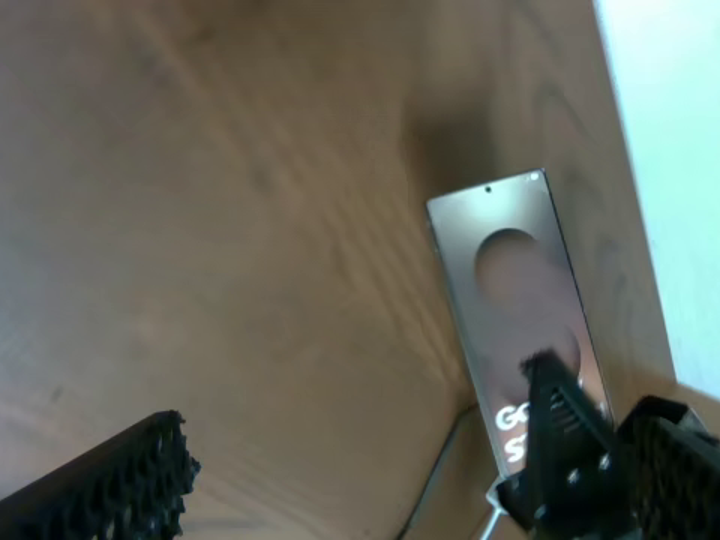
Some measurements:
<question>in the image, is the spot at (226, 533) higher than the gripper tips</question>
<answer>No.</answer>
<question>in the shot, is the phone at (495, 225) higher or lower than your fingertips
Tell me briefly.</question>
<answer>In the shot, the phone at (495, 225) appears higher than the fingertips.</answer>
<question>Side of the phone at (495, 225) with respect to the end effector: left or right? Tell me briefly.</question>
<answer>With respect to the fingers, the phone at (495, 225) is located on the right.</answer>
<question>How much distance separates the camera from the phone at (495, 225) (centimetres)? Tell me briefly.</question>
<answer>The distance between the lens and the phone at (495, 225) is 27 centimeters.</answer>
